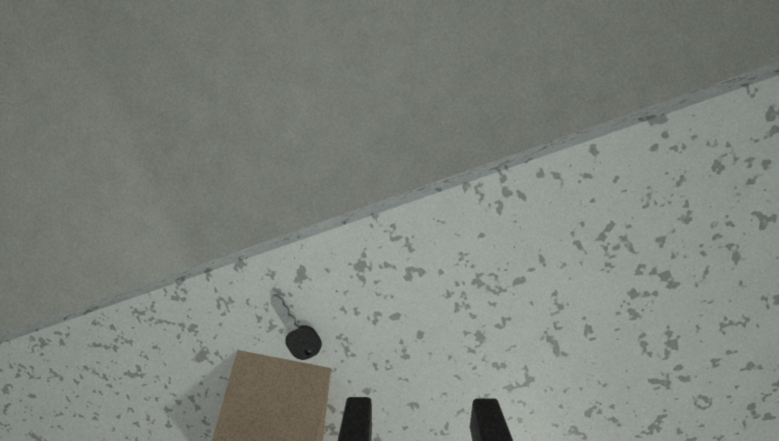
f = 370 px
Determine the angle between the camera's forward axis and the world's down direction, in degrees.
15 degrees
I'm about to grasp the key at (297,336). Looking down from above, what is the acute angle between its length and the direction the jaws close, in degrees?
61 degrees
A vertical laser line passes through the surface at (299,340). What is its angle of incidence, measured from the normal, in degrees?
0 degrees
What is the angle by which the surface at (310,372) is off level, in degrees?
31 degrees
